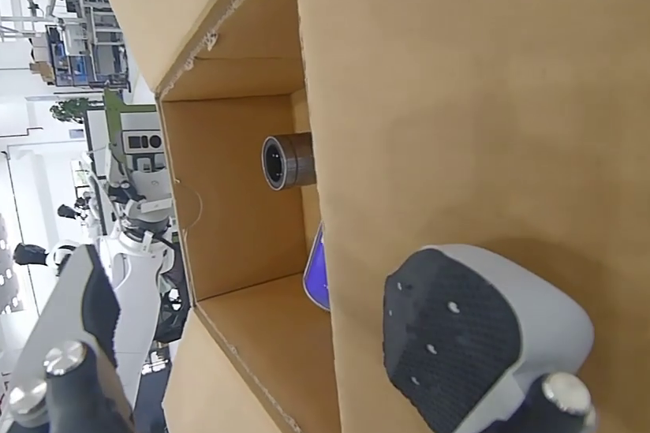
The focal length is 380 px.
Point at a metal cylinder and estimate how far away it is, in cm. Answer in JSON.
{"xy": [286, 157], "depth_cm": 33.0}
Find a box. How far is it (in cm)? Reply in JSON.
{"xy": [543, 47], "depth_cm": 7.4}
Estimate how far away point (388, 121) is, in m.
0.106
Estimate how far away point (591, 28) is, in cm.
6.7
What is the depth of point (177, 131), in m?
0.393
